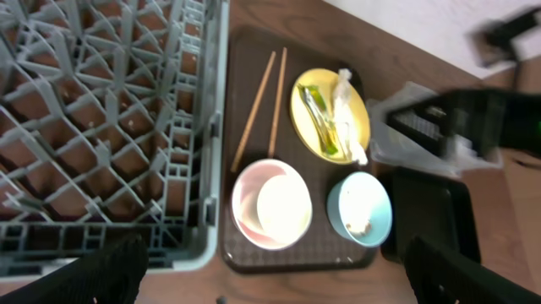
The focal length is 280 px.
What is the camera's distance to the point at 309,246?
1.429 feet

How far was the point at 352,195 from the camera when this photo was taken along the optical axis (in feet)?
1.628

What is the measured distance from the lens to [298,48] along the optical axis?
0.529 metres

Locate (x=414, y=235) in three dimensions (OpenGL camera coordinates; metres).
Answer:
(0.292, -0.170, -0.561)

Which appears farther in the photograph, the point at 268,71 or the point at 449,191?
the point at 449,191

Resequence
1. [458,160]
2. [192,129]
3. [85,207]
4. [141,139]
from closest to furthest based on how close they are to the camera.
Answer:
1. [85,207]
2. [141,139]
3. [192,129]
4. [458,160]

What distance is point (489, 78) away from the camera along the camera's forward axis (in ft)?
3.007

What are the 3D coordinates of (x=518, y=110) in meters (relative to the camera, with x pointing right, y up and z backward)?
(0.220, 0.038, -0.243)

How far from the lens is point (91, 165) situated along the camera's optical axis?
1.022 ft

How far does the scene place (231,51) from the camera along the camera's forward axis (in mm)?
454

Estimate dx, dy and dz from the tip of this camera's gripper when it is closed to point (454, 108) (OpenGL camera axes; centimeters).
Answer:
(16.4, 7.3, -14.9)

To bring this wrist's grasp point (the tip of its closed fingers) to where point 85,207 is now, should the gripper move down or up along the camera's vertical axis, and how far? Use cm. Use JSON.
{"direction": "down", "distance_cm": 2.6}

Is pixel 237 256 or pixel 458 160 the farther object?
pixel 458 160

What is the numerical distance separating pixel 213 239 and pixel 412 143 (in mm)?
442

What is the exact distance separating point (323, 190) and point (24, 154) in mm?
403

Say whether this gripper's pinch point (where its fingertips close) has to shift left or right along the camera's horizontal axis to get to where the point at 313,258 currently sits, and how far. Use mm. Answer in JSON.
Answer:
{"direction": "right", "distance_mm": 65}

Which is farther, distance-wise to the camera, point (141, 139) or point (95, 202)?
point (141, 139)

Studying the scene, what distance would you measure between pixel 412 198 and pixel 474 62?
553 millimetres

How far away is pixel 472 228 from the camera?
615 mm

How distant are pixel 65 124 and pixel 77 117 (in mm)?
15

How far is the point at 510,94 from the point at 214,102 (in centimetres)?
29.4

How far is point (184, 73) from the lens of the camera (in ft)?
1.292

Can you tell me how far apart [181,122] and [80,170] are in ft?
0.423

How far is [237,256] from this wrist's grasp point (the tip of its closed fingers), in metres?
0.304

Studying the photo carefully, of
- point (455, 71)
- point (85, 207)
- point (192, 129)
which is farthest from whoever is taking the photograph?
point (455, 71)

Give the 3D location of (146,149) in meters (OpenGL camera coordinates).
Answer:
(-0.158, 0.004, -0.344)

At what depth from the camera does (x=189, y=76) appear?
1.292 ft
